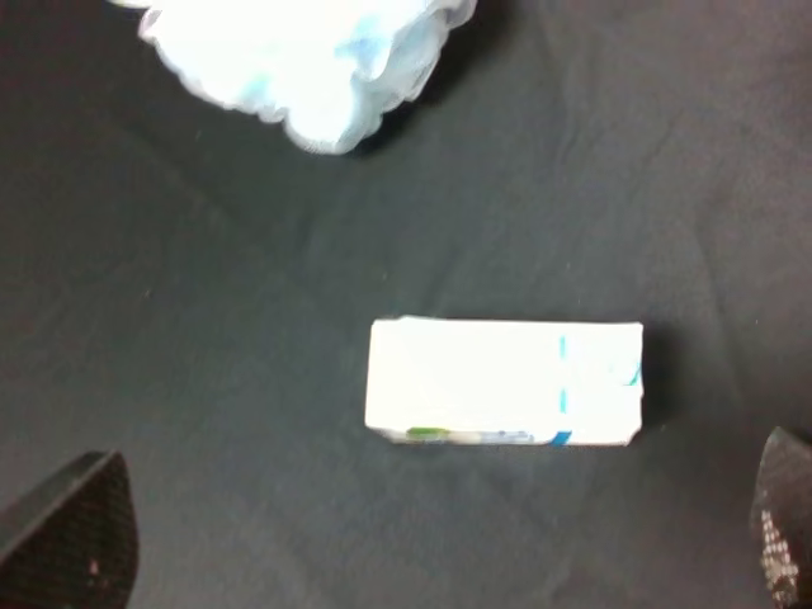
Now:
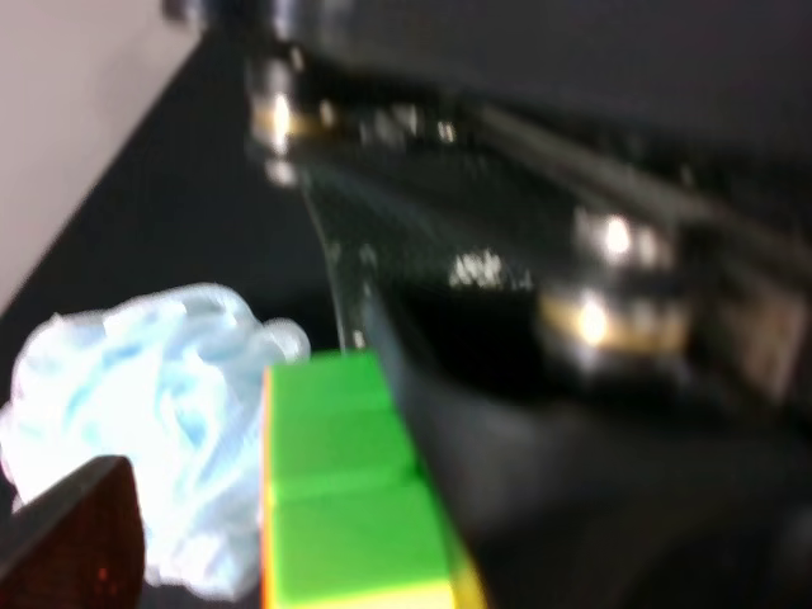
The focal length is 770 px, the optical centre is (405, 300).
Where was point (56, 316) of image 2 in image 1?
out of view
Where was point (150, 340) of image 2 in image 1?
out of view
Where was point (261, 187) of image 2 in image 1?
out of view
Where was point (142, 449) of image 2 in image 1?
out of view
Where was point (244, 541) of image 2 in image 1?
[360, 88]
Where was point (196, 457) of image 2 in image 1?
out of view
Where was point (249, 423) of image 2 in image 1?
out of view
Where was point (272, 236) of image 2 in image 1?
out of view
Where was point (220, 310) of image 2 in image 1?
out of view
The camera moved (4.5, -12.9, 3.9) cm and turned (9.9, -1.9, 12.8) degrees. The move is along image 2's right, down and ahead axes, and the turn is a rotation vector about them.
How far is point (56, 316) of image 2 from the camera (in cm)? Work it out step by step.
Same point in image 1: out of view, so can't triangulate
Depth by eye ≈ 42.6 cm
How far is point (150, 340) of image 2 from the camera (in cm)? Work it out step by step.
Same point in image 1: out of view, so can't triangulate
Depth by eye ≈ 30.5 cm
